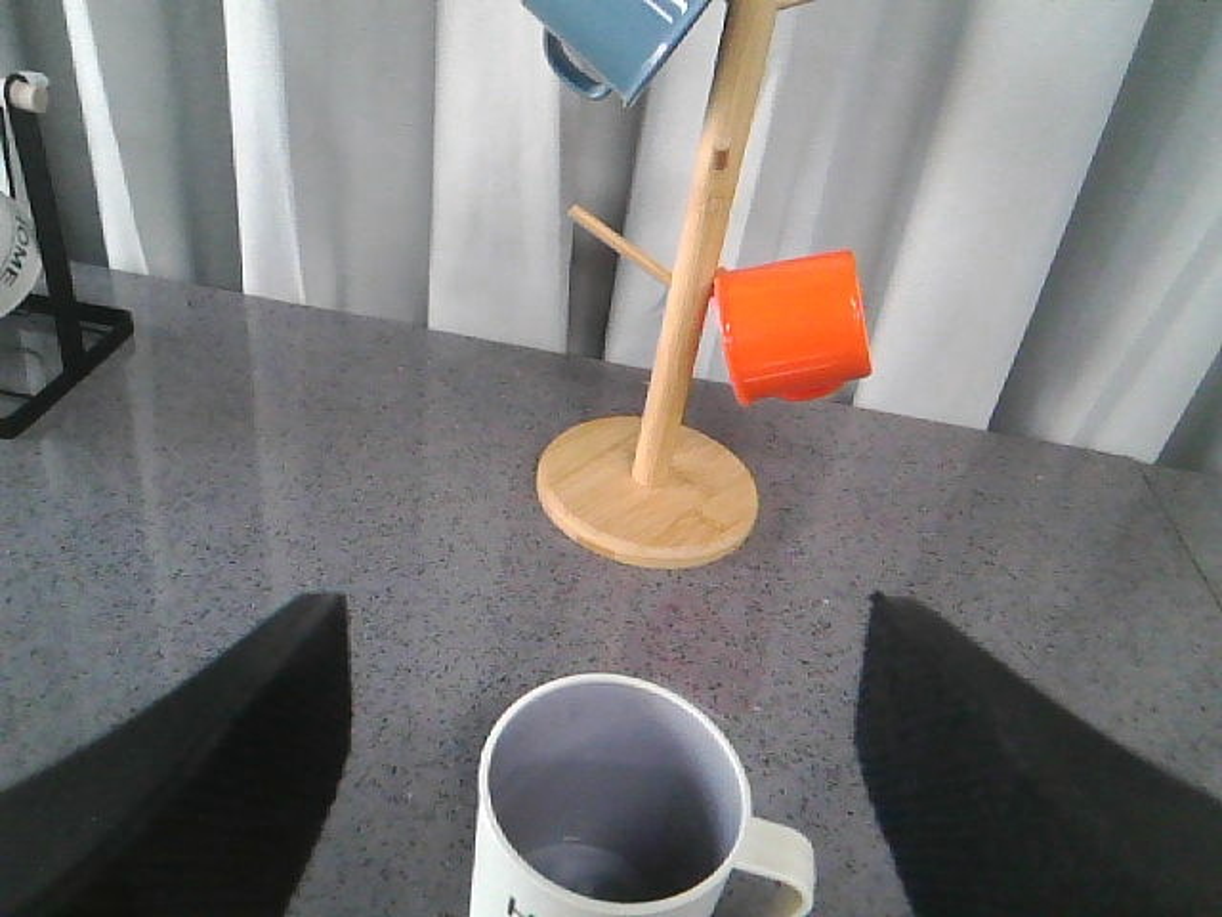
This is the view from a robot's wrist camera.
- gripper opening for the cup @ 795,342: 2.7in.
